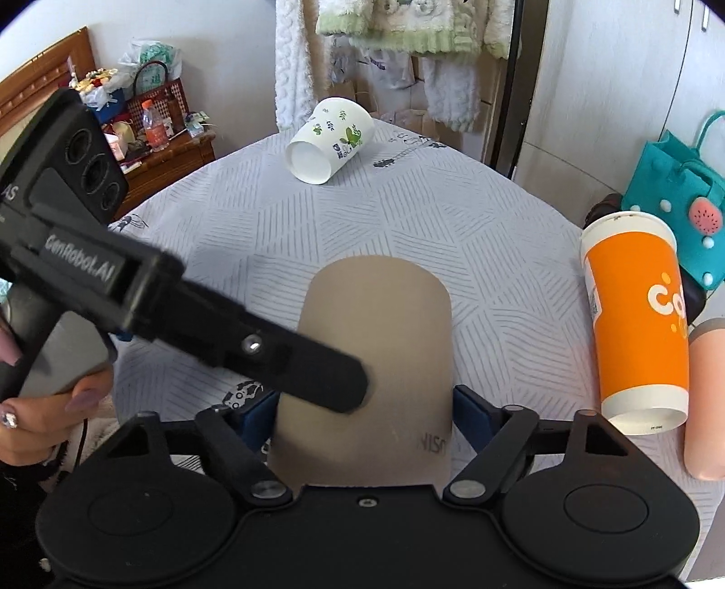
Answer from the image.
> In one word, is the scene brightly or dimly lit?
Brightly
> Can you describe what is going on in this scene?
A black hand-held gripper is positioned around a tan cup-like object on a table with a light patterned cloth. Other cups and a teal bag are nearby, and a hand is visible on the left. Behind the table are a wooden piece of furniture with items on it, hanging fabrics and pale cabinet doors.
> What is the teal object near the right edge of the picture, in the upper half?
It is a small teal bag with a handle and a pink decoration.
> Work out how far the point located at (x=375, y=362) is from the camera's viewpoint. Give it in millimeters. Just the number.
106
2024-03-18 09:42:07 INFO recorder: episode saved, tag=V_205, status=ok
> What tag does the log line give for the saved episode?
The tag is V_205.
